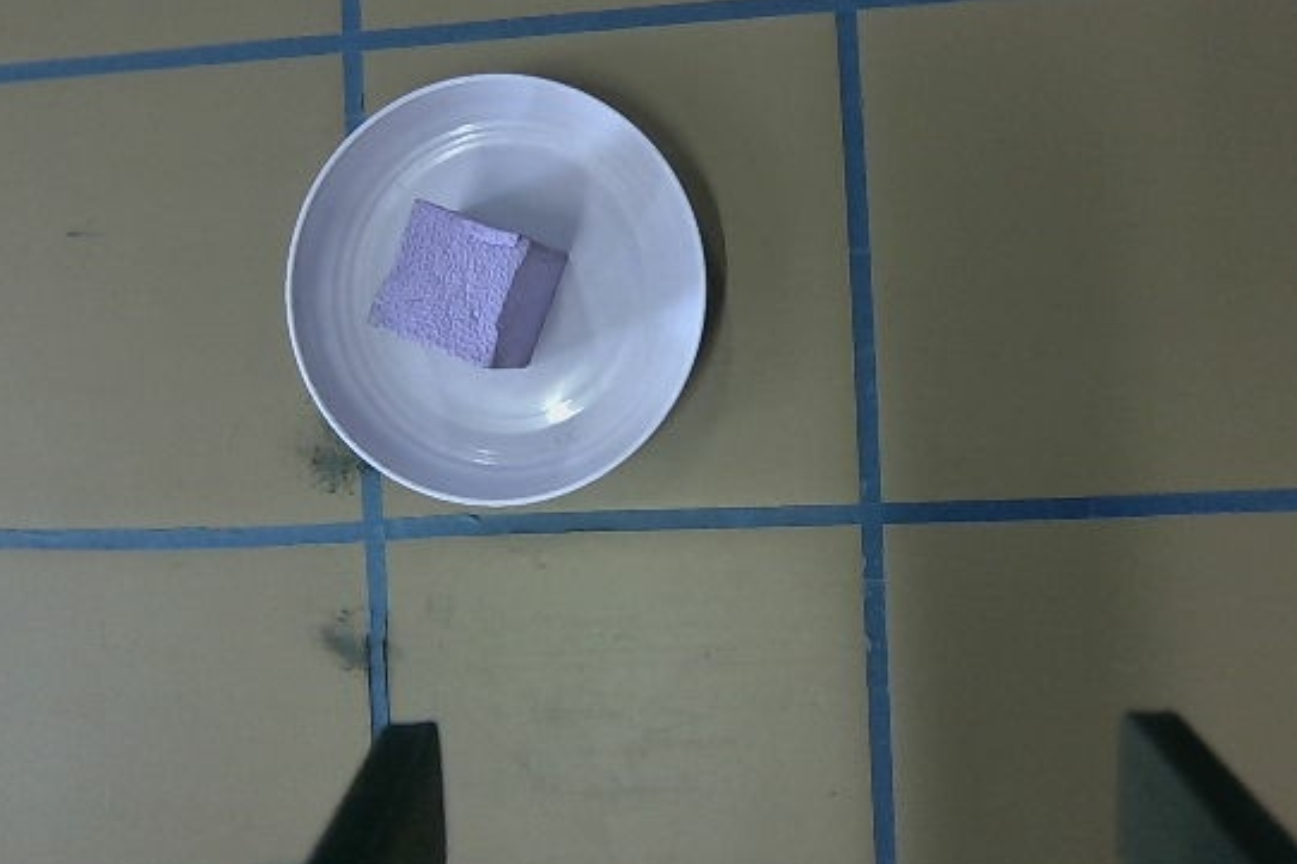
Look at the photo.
Would the plate at (522, 151) slide through a gap that the purple block at (470, 288) only barely fits through?
1. no 2. yes
1.
Standing equally far from each, which of the purple block at (470, 288) or the plate at (522, 151) would call for the longer focal length to fill the shot?
1. the plate 2. the purple block
2.
